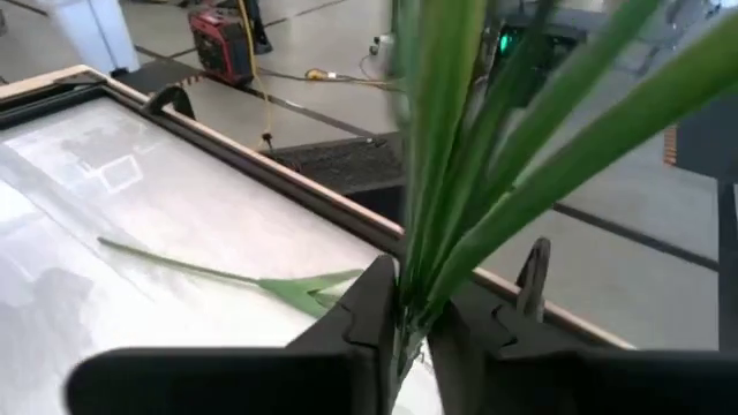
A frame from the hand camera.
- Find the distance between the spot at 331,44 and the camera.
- 322.8 centimeters.
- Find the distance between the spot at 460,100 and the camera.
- 7.8 centimeters.
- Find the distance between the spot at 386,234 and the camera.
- 39.5 centimeters.
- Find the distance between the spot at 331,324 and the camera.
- 6.5 centimeters.
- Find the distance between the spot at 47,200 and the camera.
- 44.2 centimeters.
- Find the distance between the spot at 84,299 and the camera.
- 34.3 centimeters.
